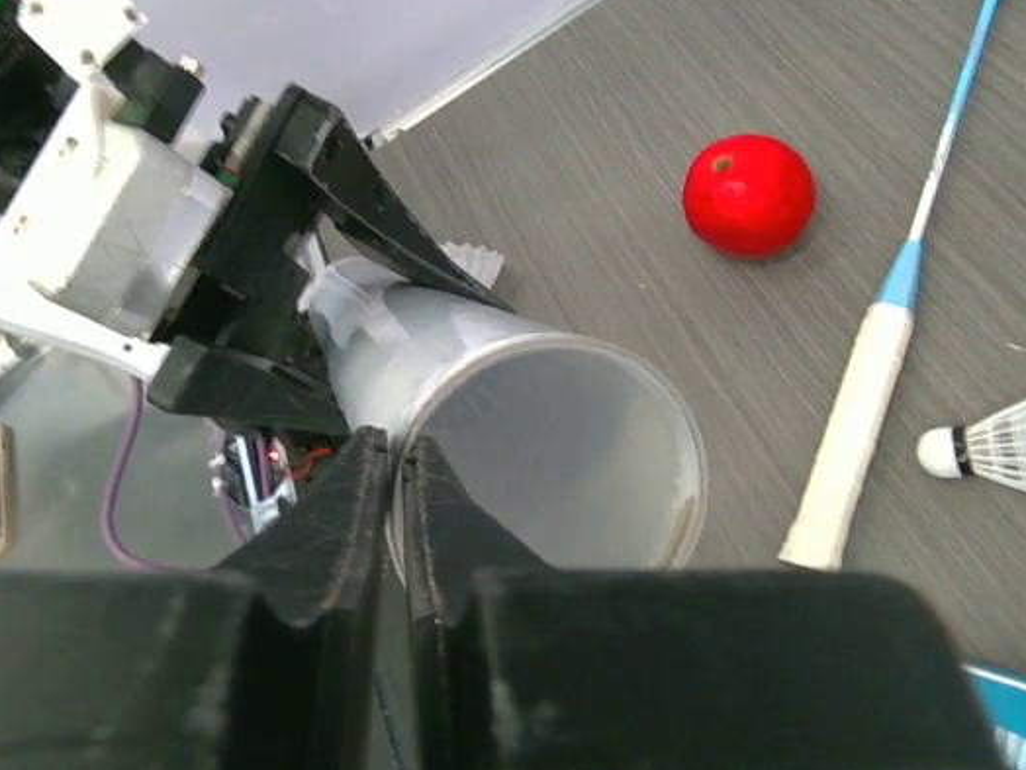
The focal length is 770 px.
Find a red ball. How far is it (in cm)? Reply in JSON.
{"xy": [748, 192], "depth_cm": 45.7}
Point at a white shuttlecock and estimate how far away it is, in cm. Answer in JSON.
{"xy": [987, 451], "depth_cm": 37.9}
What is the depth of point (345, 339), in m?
0.239
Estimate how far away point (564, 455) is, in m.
0.179
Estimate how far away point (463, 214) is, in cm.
63.7
